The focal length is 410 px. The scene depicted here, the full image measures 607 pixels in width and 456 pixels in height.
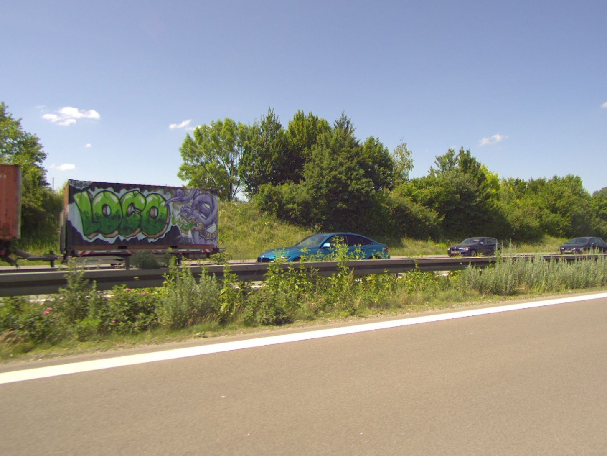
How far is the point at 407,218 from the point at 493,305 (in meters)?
35.3

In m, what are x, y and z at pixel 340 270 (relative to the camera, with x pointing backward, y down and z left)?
(-8.47, 0.82, -0.75)

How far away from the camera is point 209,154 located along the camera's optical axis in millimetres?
42623

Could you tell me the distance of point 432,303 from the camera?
323 inches

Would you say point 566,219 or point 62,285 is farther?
point 566,219

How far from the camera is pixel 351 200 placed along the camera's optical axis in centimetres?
3656

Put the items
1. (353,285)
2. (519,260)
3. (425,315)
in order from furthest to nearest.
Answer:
(519,260) > (353,285) > (425,315)

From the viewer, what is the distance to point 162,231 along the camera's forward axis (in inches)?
662

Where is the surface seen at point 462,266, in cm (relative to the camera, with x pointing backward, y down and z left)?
(-1148, 100, -431)

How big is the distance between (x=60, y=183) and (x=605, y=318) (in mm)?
16311

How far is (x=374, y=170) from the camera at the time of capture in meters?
49.2

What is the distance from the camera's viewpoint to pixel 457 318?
689 centimetres

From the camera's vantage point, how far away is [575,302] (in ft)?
28.6

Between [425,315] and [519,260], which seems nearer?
[425,315]

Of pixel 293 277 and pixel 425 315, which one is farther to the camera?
pixel 293 277

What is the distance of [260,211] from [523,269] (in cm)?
2683

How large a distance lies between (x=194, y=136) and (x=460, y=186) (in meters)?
29.1

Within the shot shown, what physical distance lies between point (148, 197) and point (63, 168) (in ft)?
10.8

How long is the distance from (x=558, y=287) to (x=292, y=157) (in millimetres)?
39373

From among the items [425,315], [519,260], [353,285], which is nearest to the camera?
[425,315]

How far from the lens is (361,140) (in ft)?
166

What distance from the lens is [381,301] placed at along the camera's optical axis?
8032 mm

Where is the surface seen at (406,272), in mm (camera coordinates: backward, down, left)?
(-10149, 1035, -2494)
